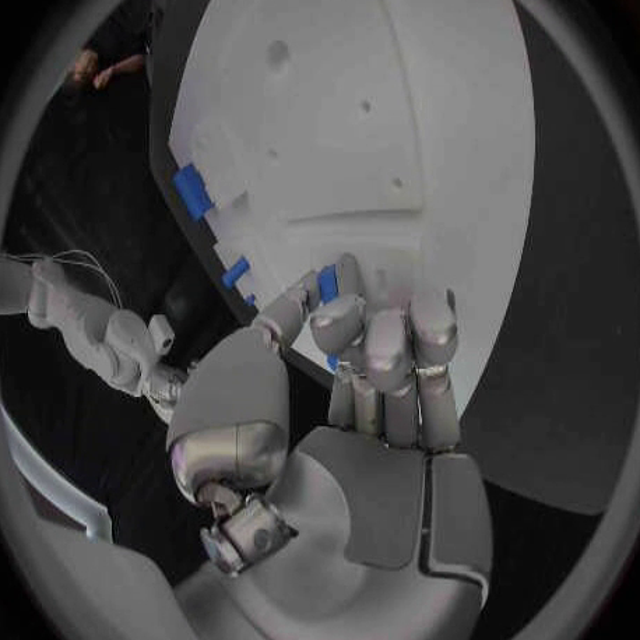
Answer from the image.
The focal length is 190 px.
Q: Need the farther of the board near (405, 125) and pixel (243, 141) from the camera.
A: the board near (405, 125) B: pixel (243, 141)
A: B
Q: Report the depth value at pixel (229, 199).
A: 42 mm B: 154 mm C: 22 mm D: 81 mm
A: B
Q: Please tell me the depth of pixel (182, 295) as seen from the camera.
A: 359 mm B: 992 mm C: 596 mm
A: B
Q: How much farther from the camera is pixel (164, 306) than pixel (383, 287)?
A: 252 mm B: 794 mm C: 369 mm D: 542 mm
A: B
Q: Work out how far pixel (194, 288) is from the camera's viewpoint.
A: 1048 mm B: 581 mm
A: A
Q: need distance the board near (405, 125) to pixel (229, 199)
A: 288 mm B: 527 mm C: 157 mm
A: C
